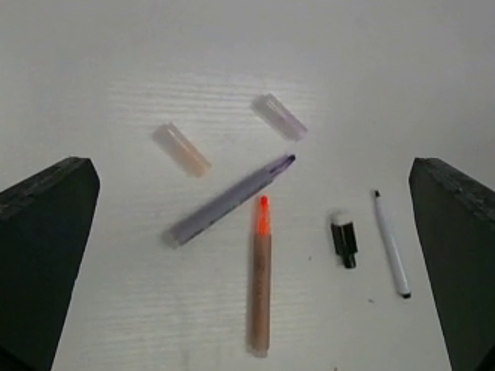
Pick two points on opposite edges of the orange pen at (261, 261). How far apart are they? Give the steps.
Physical span: about 10.6 cm
Edges: (259, 355), (263, 195)
Apparent span = sqrt((263 - 259)^2 + (355 - 195)^2) = 160 px
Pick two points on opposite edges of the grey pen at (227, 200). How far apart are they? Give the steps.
Physical span: about 10.3 cm
Edges: (171, 240), (294, 155)
Apparent span = sqrt((294 - 171)^2 + (240 - 155)^2) = 150 px
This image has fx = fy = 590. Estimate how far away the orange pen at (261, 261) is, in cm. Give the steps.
Depth = focal length * physical span / apparent span = 590 * 10.6 / 160 = 39.1 cm
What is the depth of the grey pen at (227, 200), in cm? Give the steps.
Depth = focal length * physical span / apparent span = 590 * 10.3 / 150 = 40.5 cm
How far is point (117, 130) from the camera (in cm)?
35.7
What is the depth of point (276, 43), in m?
0.415
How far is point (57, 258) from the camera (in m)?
0.124
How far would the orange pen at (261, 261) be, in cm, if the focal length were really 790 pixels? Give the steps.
Depth = focal length * physical span / apparent span = 790 * 10.6 / 160 = 52.3 cm
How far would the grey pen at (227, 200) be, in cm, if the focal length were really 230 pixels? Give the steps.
Depth = focal length * physical span / apparent span = 230 * 10.3 / 150 = 15.8 cm
